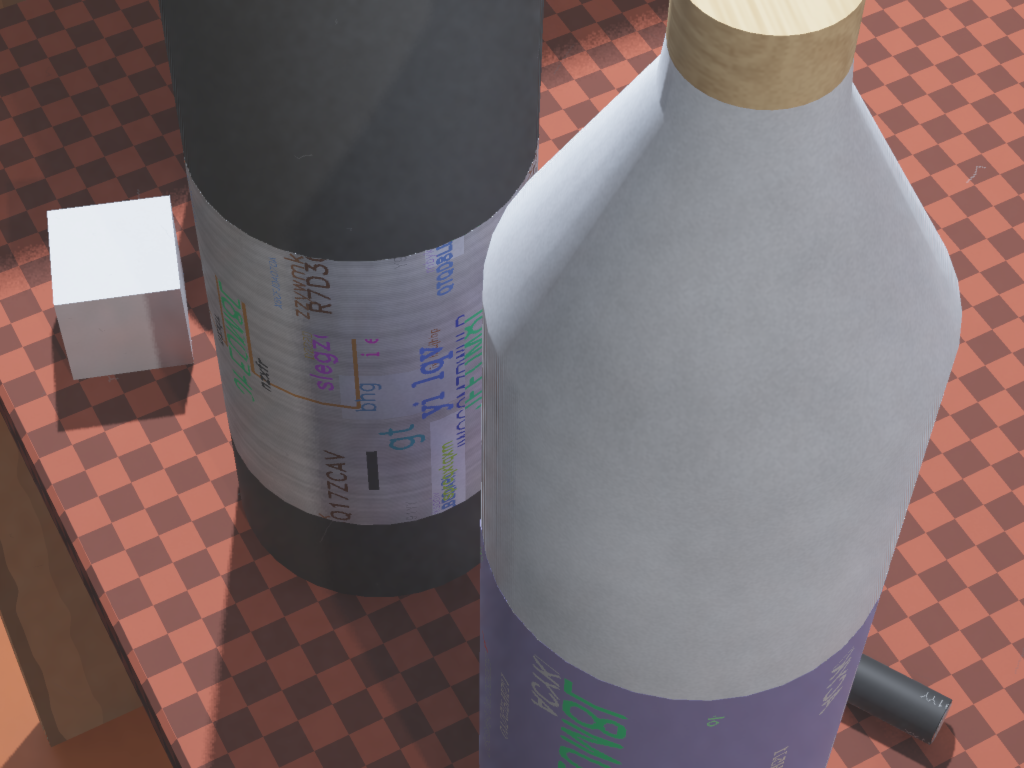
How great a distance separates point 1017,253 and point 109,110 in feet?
1.039

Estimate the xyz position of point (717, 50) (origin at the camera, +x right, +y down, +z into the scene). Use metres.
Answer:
(0.031, -0.051, 0.311)

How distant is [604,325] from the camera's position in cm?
34.6

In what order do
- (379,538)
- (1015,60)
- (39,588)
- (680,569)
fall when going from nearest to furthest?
1. (680,569)
2. (379,538)
3. (1015,60)
4. (39,588)

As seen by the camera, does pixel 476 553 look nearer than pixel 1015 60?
Yes

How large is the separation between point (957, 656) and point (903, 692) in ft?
0.103

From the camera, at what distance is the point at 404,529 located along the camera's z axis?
1.890 ft

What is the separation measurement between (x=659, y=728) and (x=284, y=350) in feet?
0.489

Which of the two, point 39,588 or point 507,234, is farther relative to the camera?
point 39,588

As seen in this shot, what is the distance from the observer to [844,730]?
581 millimetres

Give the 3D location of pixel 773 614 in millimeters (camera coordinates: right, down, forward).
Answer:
(50, 44, 388)

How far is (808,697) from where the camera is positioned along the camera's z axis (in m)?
0.428

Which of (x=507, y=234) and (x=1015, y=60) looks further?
(x=1015, y=60)

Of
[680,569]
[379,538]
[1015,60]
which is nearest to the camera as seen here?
[680,569]

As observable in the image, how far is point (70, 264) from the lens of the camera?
0.628 metres

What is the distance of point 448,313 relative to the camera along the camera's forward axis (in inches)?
19.88

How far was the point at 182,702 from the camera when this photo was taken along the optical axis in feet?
1.913

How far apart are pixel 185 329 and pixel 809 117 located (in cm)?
35.3

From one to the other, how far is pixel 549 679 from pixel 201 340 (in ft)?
0.871

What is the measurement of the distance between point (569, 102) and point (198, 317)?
15.7 cm

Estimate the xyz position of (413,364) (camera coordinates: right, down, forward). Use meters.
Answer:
(-0.025, -0.005, 0.515)

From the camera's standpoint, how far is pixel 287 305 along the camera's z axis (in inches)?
19.61

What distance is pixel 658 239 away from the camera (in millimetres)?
335
